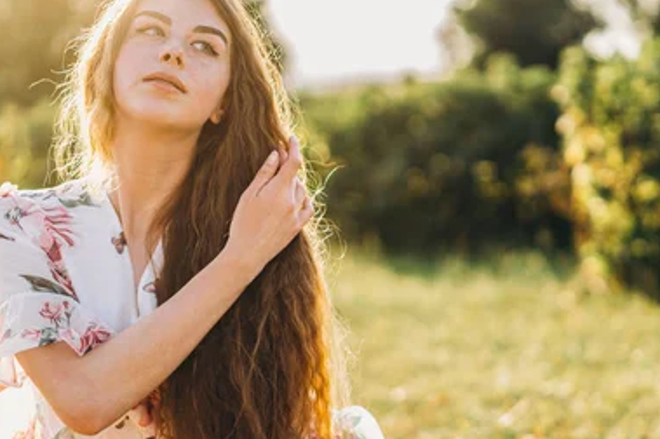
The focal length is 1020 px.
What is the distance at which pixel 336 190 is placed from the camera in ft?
40.3

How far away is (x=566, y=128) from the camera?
934cm

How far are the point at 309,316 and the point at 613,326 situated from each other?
17.6 ft

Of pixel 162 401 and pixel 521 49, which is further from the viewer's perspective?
pixel 521 49

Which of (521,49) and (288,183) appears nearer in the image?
(288,183)

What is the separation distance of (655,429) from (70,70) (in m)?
3.45

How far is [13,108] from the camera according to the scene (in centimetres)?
1391

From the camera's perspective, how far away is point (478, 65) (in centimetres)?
4205

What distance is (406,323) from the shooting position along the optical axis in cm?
830

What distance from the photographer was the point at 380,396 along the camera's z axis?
6.33m

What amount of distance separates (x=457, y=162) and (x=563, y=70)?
2070 mm

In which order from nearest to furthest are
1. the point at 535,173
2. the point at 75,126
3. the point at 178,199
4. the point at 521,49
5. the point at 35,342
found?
the point at 35,342 < the point at 178,199 < the point at 75,126 < the point at 535,173 < the point at 521,49

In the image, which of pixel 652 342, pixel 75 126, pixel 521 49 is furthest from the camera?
pixel 521 49

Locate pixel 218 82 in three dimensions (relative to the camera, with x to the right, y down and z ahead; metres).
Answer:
(-0.31, -0.38, 2.86)

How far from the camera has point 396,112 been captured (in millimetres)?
12103

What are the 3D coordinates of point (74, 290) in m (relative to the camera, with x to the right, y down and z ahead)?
(-0.65, 0.18, 2.62)

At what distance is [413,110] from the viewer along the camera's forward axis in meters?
12.1

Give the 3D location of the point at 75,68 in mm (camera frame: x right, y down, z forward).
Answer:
(-789, -468, 3204)

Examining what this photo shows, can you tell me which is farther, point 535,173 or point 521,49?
point 521,49

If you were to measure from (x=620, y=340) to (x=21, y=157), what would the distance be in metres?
8.25

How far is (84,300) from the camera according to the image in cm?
263

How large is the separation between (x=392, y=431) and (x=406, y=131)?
6896mm

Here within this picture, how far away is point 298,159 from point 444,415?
3.44 metres
